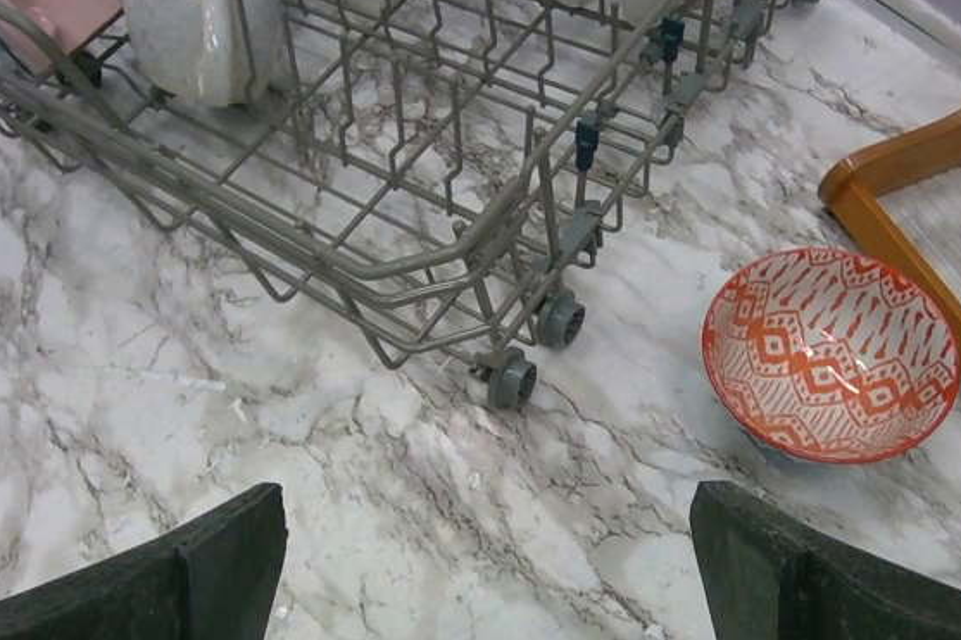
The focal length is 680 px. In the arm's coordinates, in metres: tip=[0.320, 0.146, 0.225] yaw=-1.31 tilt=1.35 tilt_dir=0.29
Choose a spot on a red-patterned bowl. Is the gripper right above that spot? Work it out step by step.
Red-patterned bowl: at (830, 354)
Where the gripper would land: (547, 637)
Gap right in the image: about 0.161 m
Gap up in the image: about 0.140 m
Image right, in the arm's axes = (cos(yaw), sin(yaw)) = (cos(-1.31), sin(-1.31)) = (0.258, -0.966)
Image up, in the arm's axes = (-sin(yaw), cos(yaw)) = (0.966, 0.258)
Move = gap right * image right + gap up * image up = 0.161 * (0.258, -0.966) + 0.140 * (0.966, 0.258) = (0.177, -0.119) m
Target = tip + move = (0.320, 0.146) + (0.177, -0.119) = (0.497, 0.027) m
Distance to move = sqrt(0.177^2 + (-0.119)^2) = 0.213 m
Lined up (within 0.02 m)? 0.213 >= 0.02, so no
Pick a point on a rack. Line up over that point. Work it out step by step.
Rack: at (445, 149)
Where the gripper would land: (547, 637)
Gap right in the image: about -0.063 m
Gap up in the image: about 0.335 m
Image right, in the arm's axes = (cos(yaw), sin(yaw)) = (cos(-1.31), sin(-1.31)) = (0.258, -0.966)
Image up, in the arm's axes = (-sin(yaw), cos(yaw)) = (0.966, 0.258)
Move = gap right * image right + gap up * image up = -0.063 * (0.258, -0.966) + 0.335 * (0.966, 0.258) = (0.307, 0.147) m
Target = tip + move = (0.320, 0.146) + (0.307, 0.147) = (0.627, 0.293) m
Distance to move = sqrt(0.307^2 + 0.147^2) = 0.340 m
Lined up to begin with (within 0.02 m)? 0.340 >= 0.02, so no
